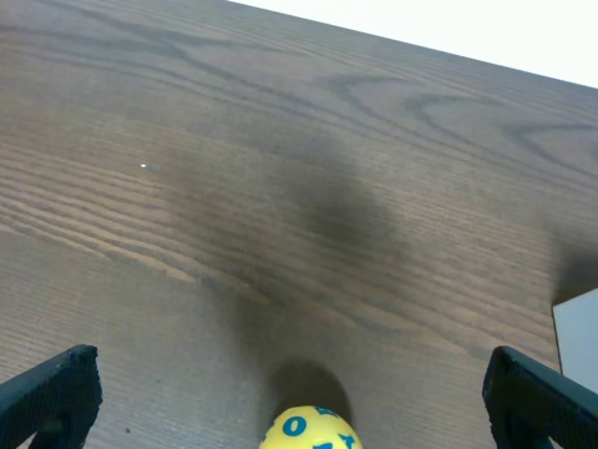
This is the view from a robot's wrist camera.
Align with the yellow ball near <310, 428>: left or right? Right, as far as I can tell.
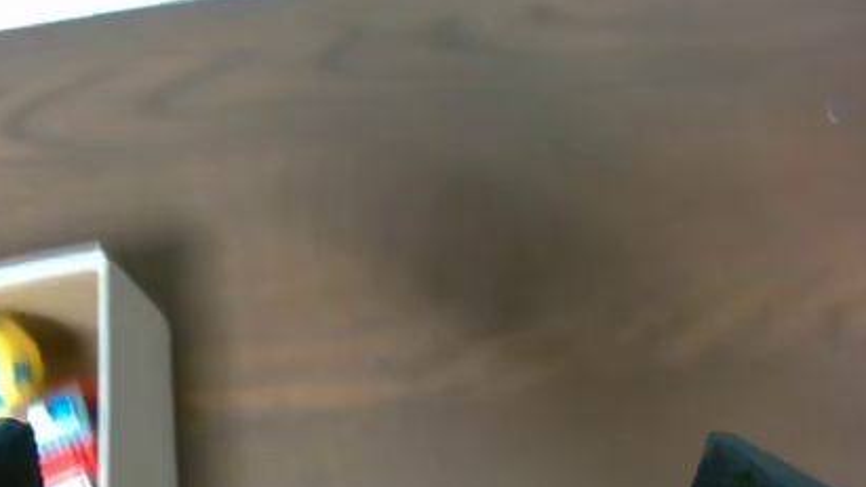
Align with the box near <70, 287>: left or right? Left, as far as I can tell.
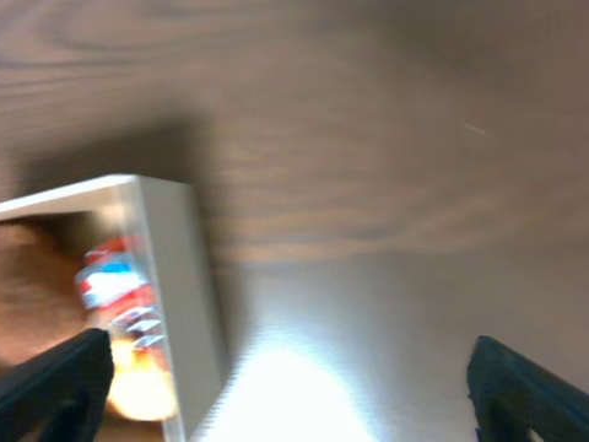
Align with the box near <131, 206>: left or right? Left, as far as I can tell.
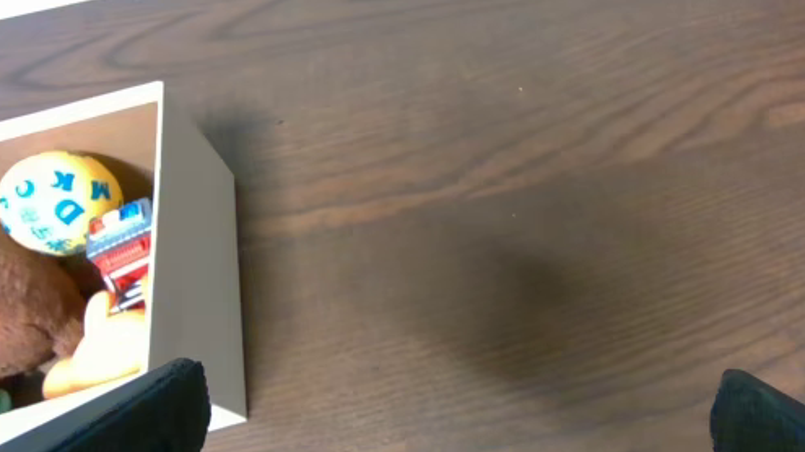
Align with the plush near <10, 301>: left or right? Left, as far as I can tell.
